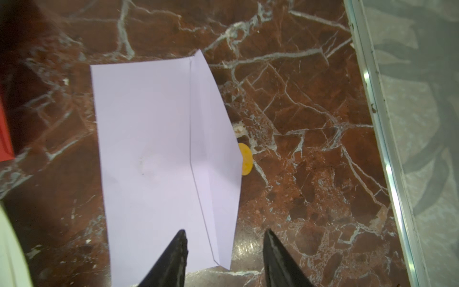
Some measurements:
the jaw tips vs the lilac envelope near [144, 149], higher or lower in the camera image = lower
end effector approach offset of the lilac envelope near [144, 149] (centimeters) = 9
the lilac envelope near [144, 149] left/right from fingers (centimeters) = left by 9
